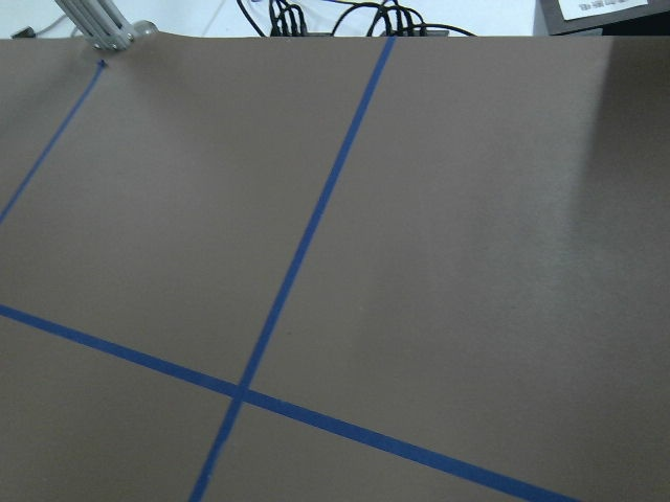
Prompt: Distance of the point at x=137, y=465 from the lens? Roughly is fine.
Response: about 14 in

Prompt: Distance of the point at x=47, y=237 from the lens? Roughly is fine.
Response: about 18 in

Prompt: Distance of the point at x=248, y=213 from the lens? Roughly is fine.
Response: about 17 in

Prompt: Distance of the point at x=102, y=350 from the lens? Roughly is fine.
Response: about 16 in

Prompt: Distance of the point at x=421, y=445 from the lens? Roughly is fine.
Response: about 13 in

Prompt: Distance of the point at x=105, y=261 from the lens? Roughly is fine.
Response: about 17 in

